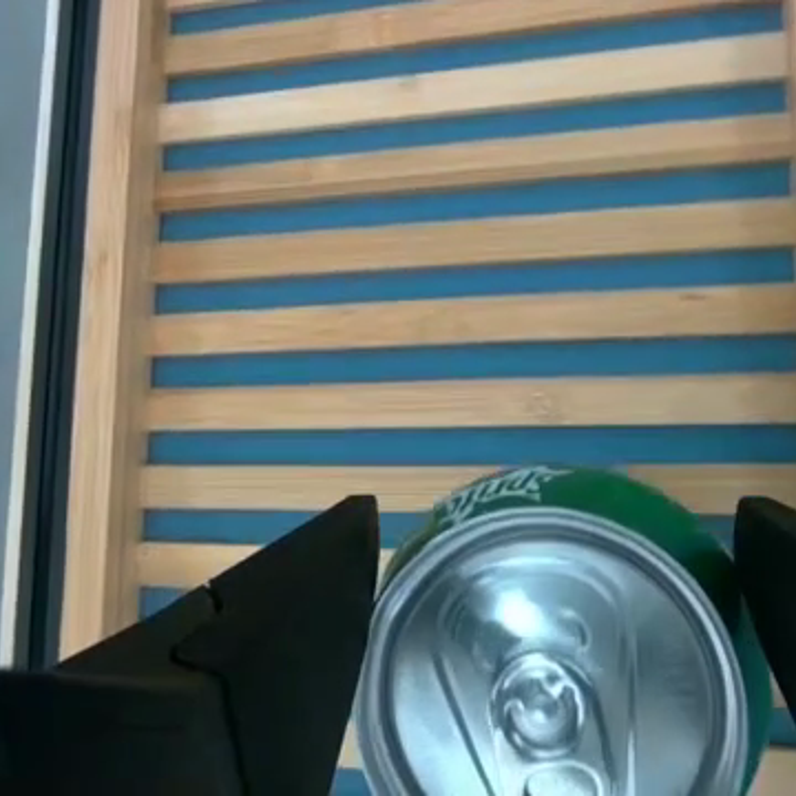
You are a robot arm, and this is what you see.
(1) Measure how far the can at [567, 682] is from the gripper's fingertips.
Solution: 25 millimetres
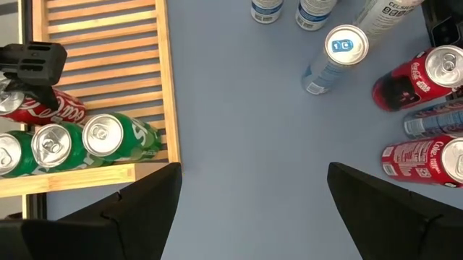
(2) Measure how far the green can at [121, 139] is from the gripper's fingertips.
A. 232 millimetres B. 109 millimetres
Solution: A.
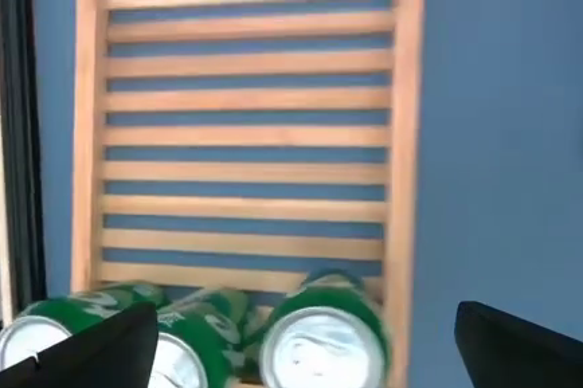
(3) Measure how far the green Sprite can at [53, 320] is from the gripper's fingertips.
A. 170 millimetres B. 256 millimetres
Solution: A.
